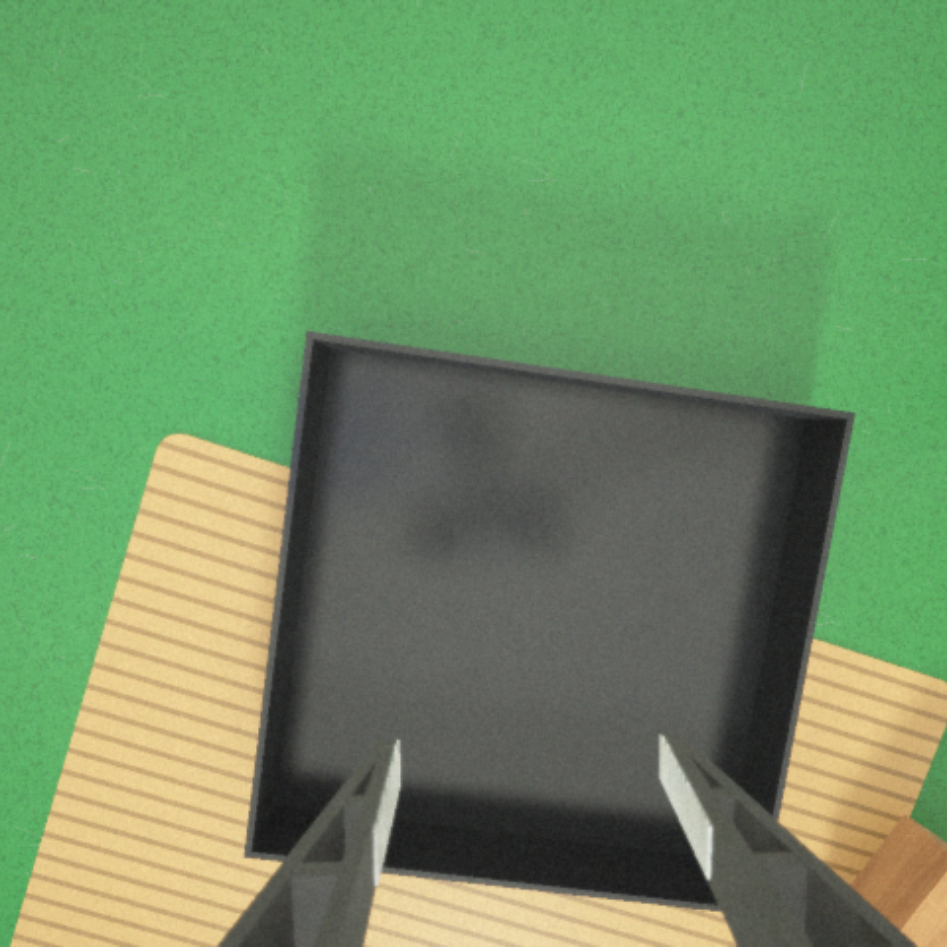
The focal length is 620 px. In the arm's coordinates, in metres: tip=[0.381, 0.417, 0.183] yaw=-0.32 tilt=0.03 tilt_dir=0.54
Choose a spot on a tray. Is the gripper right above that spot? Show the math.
Tray: pixel (537, 610)
Where the gripper would land: (504, 607)
Gap right in the picture ~ 0.015 m
Gap up in the picture ~ -0.003 m
Picture right, in the arm's axes = (cos(yaw), sin(yaw)) = (cos(-0.32), sin(-0.32)) = (0.949, -0.315)
Picture up, in the arm's axes = (-sin(yaw), cos(yaw)) = (0.315, 0.949)
Move = gap right * picture right + gap up * picture up = 0.015 * (0.949, -0.315) + (-0.003) * (0.315, 0.949) = (0.013, -0.008) m
Target = tip + move = (0.381, 0.417) + (0.013, -0.008) = (0.394, 0.409) m
Distance to move = sqrt(0.013**2 + (-0.008)**2) = 0.015 m
Lined up (within 0.02 m)? 0.015 < 0.02, so yes
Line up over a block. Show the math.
Block: pixel (930, 888)
Where the gripper would land: (504, 607)
Gap right in the picture ~ 0.179 m
Gap up in the picture ~ -0.120 m
Picture right, in the arm's axes = (cos(yaw), sin(yaw)) = (cos(-0.32), sin(-0.32)) = (0.949, -0.315)
Picture up, in the arm's axes = (-sin(yaw), cos(yaw)) = (0.315, 0.949)
Move = gap right * picture right + gap up * picture up = 0.179 * (0.949, -0.315) + (-0.120) * (0.315, 0.949) = (0.132, -0.170) m
Target = tip + move = (0.381, 0.417) + (0.132, -0.170) = (0.513, 0.247) m
Distance to move = sqrt(0.132**2 + (-0.170)**2) = 0.215 m
Lined up to begin with (within 0.02 m)? 0.215 >= 0.02, so no
